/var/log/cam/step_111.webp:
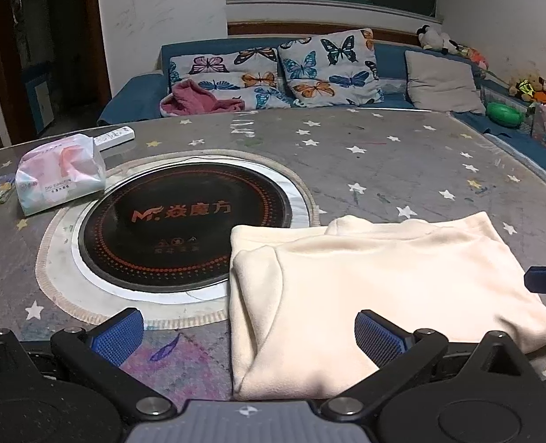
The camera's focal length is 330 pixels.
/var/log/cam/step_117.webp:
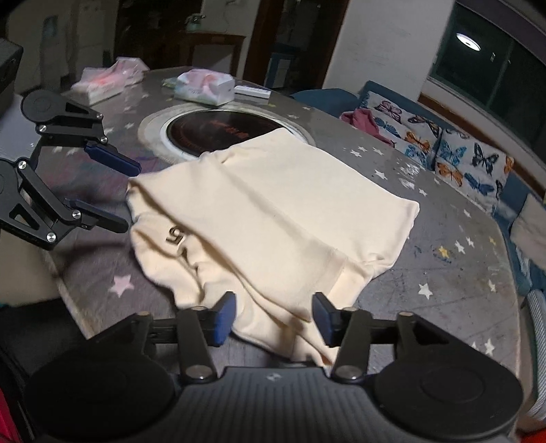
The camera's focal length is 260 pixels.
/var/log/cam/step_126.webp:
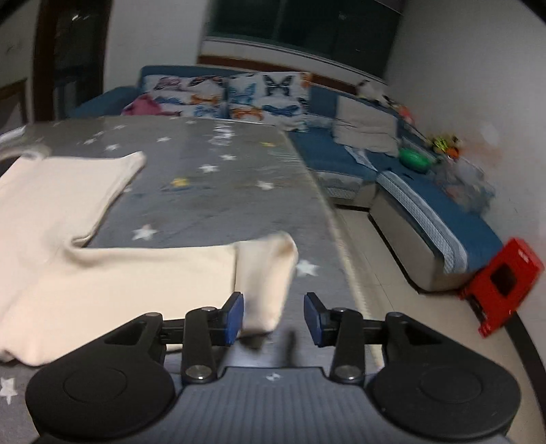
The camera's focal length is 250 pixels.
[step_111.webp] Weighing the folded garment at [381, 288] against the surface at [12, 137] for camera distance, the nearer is the folded garment at [381, 288].
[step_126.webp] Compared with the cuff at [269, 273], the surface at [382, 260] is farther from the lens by 1.2 m.
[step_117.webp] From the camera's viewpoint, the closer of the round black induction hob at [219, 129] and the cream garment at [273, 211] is the cream garment.
